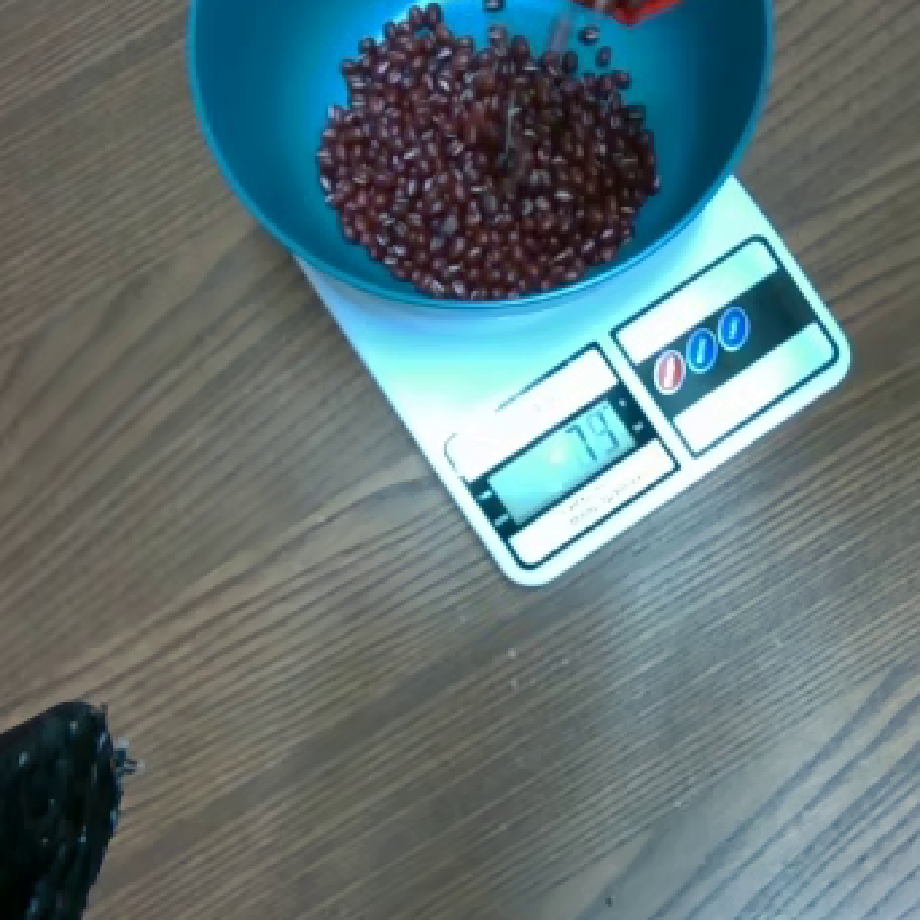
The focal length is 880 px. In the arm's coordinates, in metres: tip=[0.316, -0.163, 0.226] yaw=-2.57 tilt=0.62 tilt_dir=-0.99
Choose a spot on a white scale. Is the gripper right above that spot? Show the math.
White scale: pixel (579, 402)
Where the gripper would land: (548, 641)
Offset right in the image ≈ 0.011 m
Offset up in the image ≈ 0.086 m
Image right, in the arm's axes = (cos(yaw), sin(yaw)) = (cos(-2.57), sin(-2.57)) = (-0.841, -0.541)
Image up, in the arm's axes = (-sin(yaw), cos(yaw)) = (0.541, -0.841)
Move = offset right * image right + offset up * image up = 0.011 * (-0.841, -0.541) + 0.086 * (0.541, -0.841) = (0.037, -0.078) m
Goal = tip + move = (0.316, -0.163) + (0.037, -0.078) = (0.353, -0.241) m
Length of the move = sqrt(0.037^2 + (-0.078)^2) = 0.086 m
Lined up (within 0.02 m)? 0.086 >= 0.02, so no
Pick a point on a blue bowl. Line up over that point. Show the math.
Blue bowl: pixel (281, 22)
Where the gripper would land: (548, 641)
Offset right in the image ≈ -0.088 m
Offset up in the image ≈ 0.201 m
Image right, in the arm's axes = (cos(yaw), sin(yaw)) = (cos(-2.57), sin(-2.57)) = (-0.841, -0.541)
Image up, in the arm's axes = (-sin(yaw), cos(yaw)) = (0.541, -0.841)
Move = offset right * image right + offset up * image up = -0.088 * (-0.841, -0.541) + 0.201 * (0.541, -0.841) = (0.183, -0.121) m
Goal = tip + move = (0.316, -0.163) + (0.183, -0.121) = (0.499, -0.284) m
Length of the move = sqrt(0.183^2 + (-0.121)^2) = 0.219 m
Lined up already (within 0.02 m)? 0.219 >= 0.02, so no
